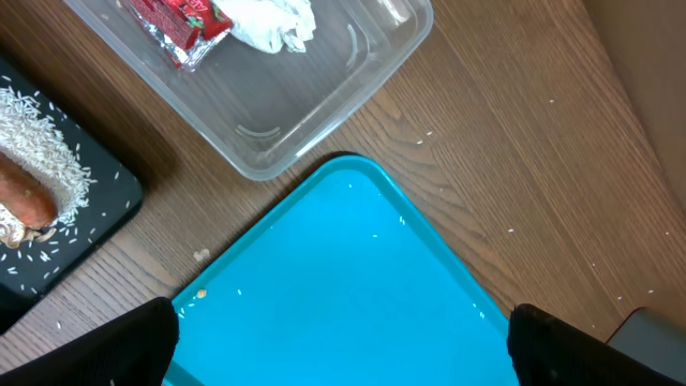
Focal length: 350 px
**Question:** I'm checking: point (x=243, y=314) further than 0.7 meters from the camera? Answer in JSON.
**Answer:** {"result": false}

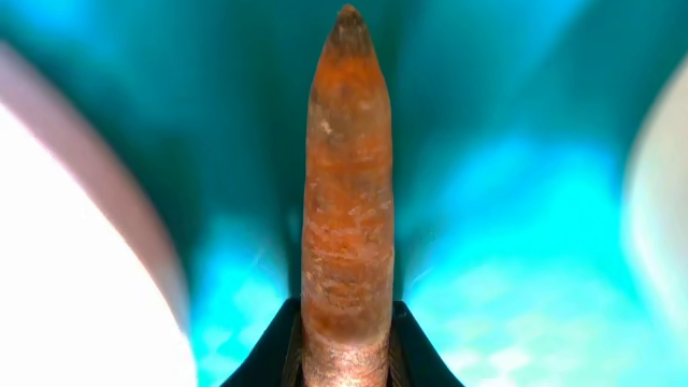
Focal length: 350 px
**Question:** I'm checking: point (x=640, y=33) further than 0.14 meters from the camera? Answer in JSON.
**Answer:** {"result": false}

